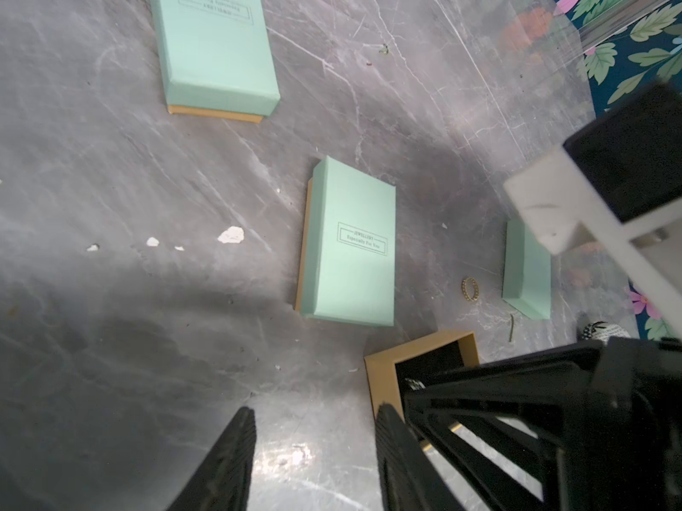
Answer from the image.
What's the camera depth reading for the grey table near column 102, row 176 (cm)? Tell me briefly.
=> 11.7 cm, roughly.
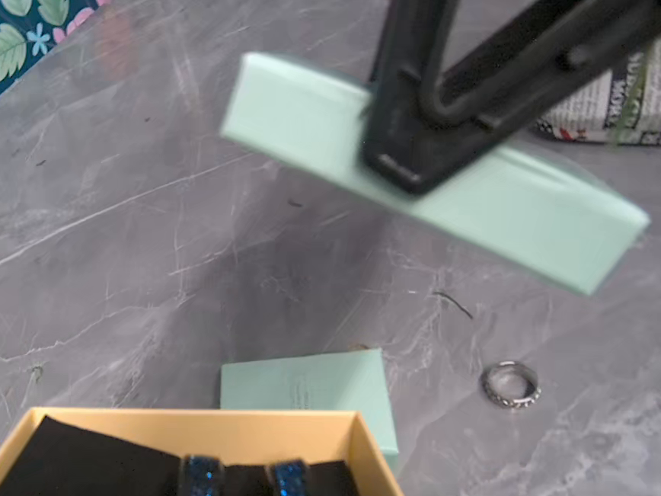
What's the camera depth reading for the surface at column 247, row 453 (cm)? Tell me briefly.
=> 11.1 cm, roughly.
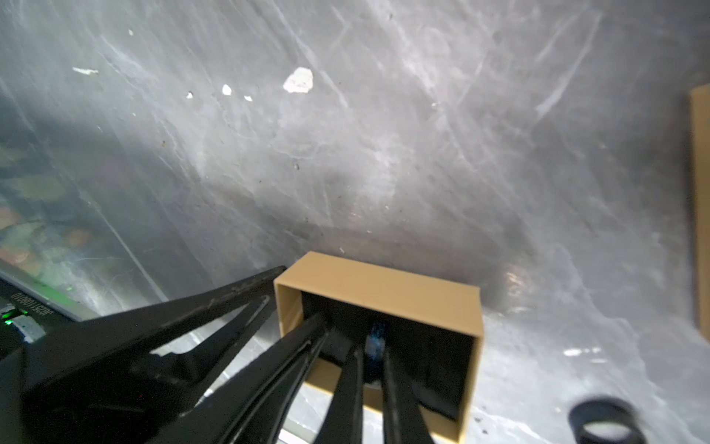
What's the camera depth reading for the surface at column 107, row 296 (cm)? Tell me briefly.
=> 19.0 cm, roughly.
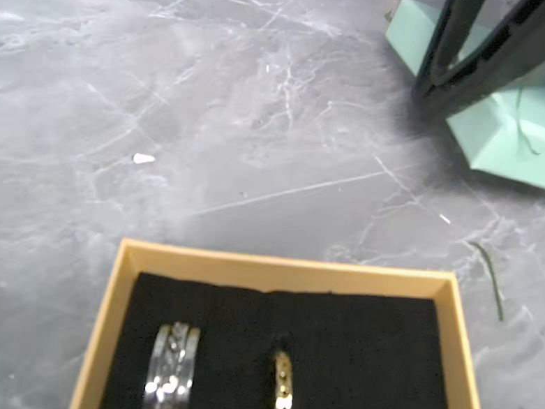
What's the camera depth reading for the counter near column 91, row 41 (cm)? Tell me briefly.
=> 18.5 cm, roughly.
